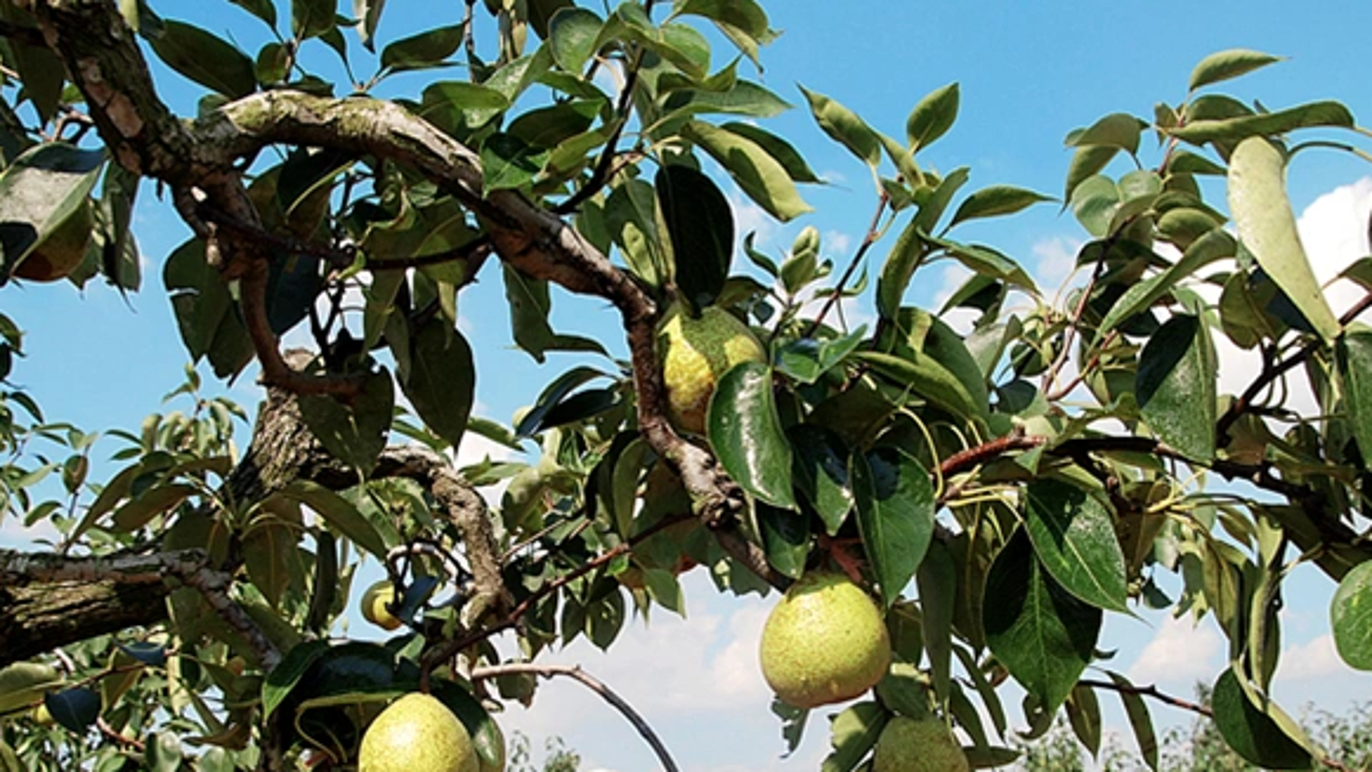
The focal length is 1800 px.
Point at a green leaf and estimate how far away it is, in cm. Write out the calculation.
Location: (1276, 230)
Opposite edges: (1238, 145), (1330, 341)
Size in pixels = sqrt((1330 - 1238)**2 + (341 - 145)**2) = 217 px
Physical size ~ 10.3 cm
Depth = focal length * physical size / size in pixels = 1800 * 10.3 / 217 = 85.4 cm
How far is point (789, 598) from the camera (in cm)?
105.2
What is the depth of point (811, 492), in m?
0.99
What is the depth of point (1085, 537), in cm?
91.4
